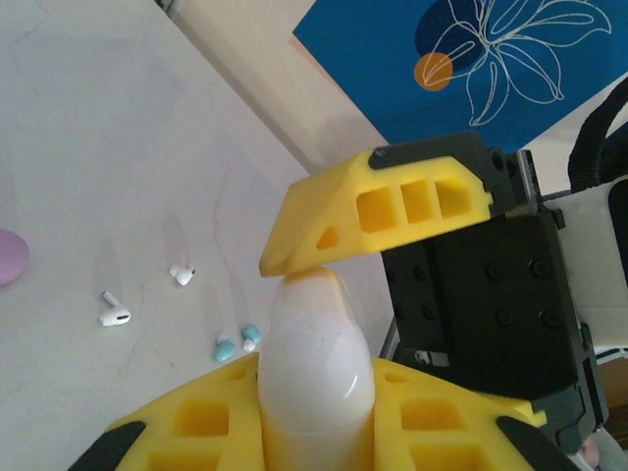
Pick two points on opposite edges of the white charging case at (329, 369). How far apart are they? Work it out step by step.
True size ~ 2.0 cm
Edge pixels: (258, 369), (372, 369)
Size in the image = 372 - 258 = 114 px
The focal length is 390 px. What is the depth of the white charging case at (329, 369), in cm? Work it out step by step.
Depth = focal length * true size / size in the image = 390 * 2.0 / 114 = 6.8 cm
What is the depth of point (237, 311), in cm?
41.7
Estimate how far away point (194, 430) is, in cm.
7.0
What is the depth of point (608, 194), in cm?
11.9
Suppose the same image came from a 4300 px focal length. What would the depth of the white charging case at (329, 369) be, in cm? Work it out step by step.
Depth = focal length * true size / size in the image = 4300 * 2.0 / 114 = 75.4 cm
